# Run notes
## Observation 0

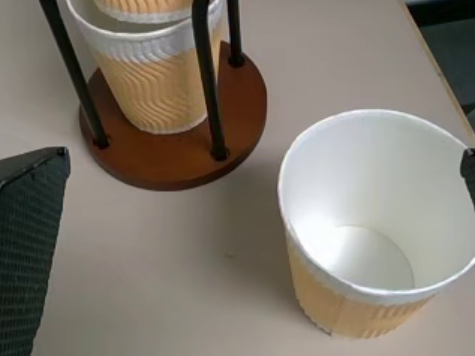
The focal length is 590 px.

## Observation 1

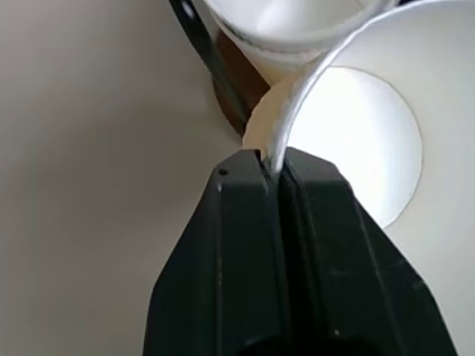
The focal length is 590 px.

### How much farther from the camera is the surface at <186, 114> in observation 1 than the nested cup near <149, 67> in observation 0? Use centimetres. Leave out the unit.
4.2

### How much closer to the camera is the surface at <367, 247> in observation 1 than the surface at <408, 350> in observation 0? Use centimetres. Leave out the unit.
19.6

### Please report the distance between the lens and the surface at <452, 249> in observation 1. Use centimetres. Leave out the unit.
15.5

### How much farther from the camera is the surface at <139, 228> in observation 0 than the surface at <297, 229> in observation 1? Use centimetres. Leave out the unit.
22.1

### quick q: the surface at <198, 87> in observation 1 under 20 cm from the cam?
No

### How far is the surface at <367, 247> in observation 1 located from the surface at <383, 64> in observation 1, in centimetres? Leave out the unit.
9.8

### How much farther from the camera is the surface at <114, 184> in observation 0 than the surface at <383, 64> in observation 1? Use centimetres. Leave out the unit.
14.9

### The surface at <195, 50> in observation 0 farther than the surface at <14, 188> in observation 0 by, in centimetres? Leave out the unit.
17.1

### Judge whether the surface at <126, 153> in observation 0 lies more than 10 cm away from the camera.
Yes

